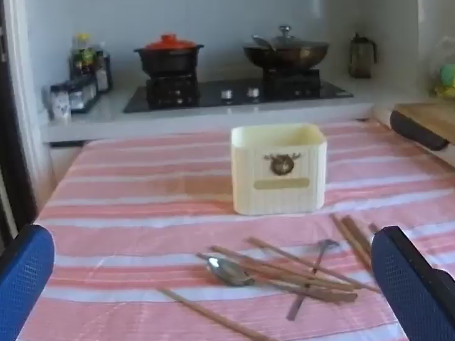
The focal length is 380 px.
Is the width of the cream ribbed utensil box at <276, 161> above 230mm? No.
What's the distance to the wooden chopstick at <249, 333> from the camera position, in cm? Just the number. 37.9
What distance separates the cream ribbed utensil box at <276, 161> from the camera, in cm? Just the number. 61.2
